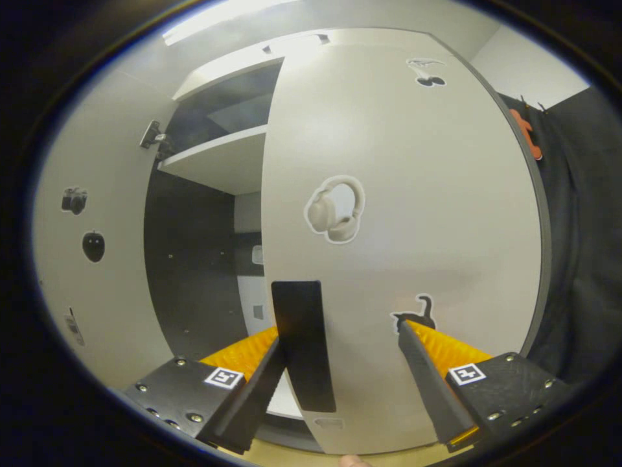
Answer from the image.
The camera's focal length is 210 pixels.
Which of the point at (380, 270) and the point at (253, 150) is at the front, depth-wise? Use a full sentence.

Comparing the point at (380, 270) with the point at (253, 150), the nearer to the camera is the point at (380, 270).

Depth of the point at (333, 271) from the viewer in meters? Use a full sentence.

The point at (333, 271) has a depth from the camera of 0.147 m.

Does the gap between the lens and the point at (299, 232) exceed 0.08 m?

yes

